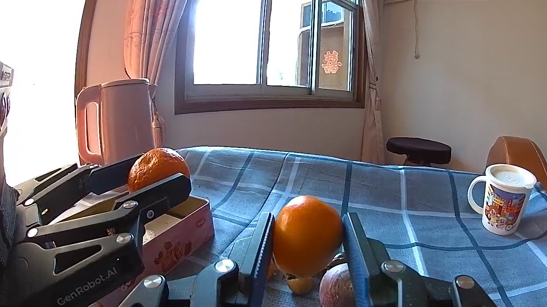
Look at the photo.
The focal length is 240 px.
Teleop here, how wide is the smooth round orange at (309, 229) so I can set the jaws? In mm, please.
31 mm
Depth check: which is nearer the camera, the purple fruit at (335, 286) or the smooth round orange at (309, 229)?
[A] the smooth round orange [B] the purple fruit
[A] the smooth round orange
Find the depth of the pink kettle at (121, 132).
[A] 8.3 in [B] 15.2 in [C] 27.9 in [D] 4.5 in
[B] 15.2 in
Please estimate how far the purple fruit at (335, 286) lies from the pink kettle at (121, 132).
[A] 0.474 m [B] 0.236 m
[A] 0.474 m
